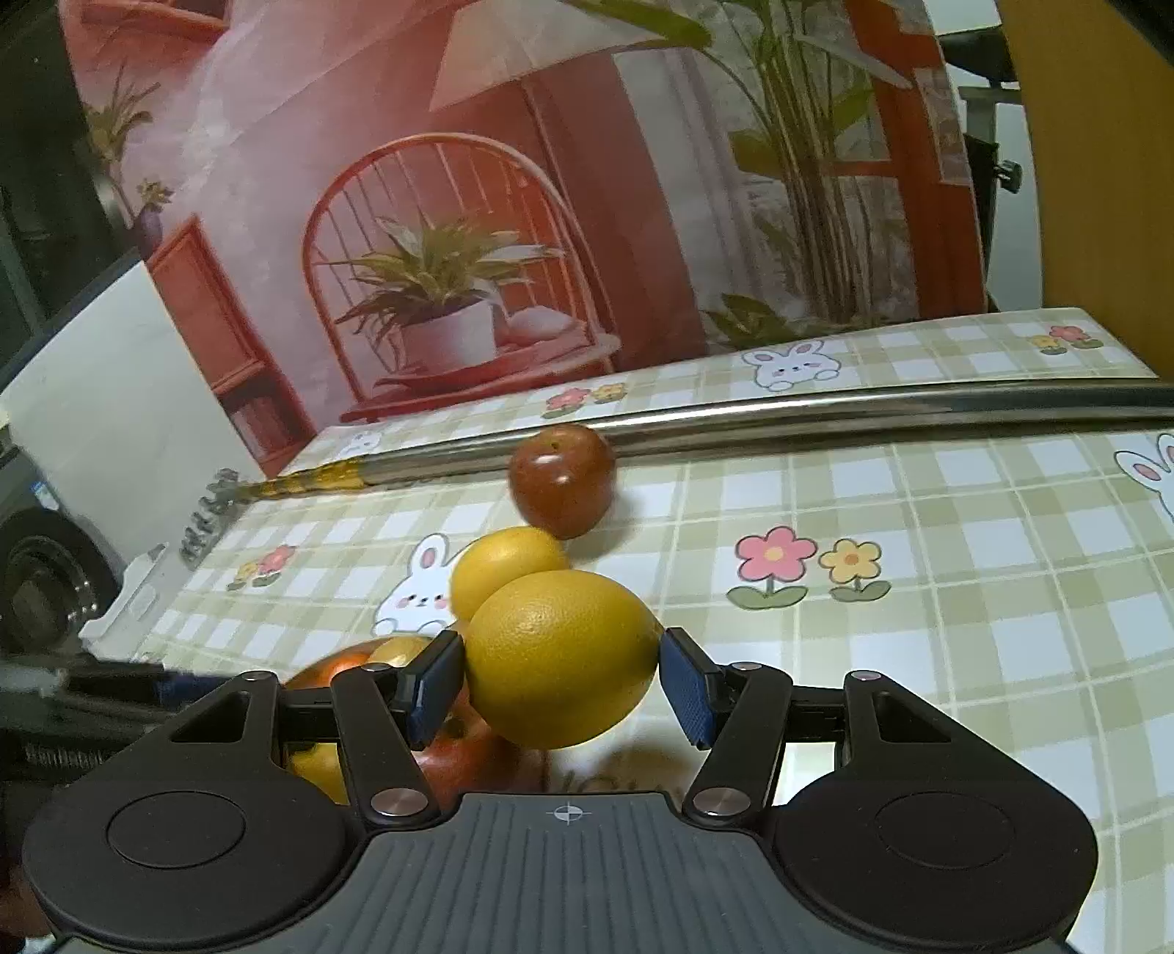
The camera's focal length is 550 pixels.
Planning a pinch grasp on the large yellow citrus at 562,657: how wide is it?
roughly 48 mm
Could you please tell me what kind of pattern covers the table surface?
Checks with bunnies and flowers
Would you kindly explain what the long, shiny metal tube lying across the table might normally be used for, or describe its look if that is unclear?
Its exact use is unclear, but it looks like a long, polished metal pole with a yellowish section near one end.
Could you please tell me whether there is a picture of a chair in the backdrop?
Yes, there is.
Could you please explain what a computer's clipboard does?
It temporarily holds copied or cut content so that it can be pasted elsewhere.
